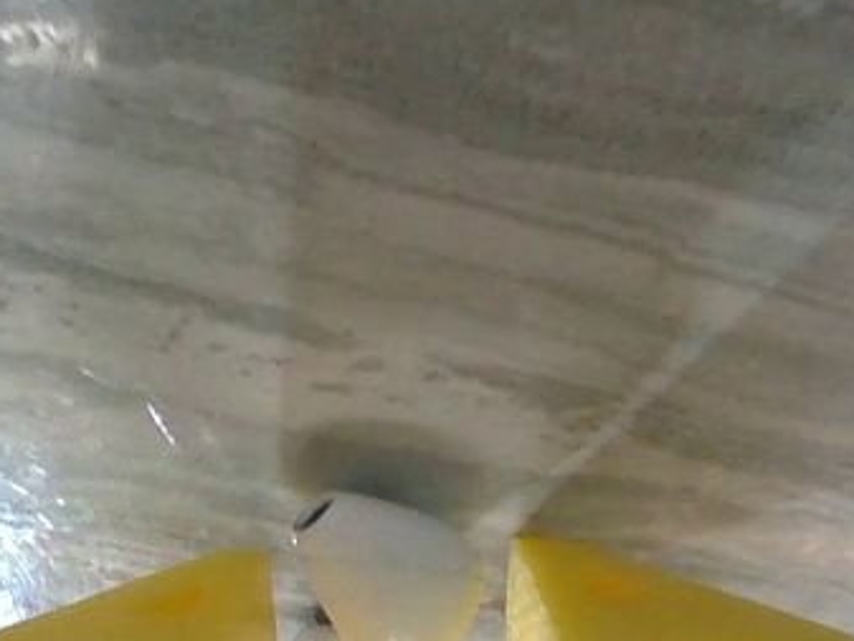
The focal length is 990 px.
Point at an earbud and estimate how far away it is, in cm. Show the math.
Position in the image: (396, 581)
Edges: (309, 583), (466, 635)
Size in pixels = sqrt((466 - 309)^2 + (635 - 583)^2) = 165 px
Real size ≈ 1.5 cm
Depth = focal length * real size / size in pixels = 990 * 1.5 / 165 = 9.0 cm
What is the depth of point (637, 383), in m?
0.076
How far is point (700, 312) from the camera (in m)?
0.071
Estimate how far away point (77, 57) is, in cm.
6.2
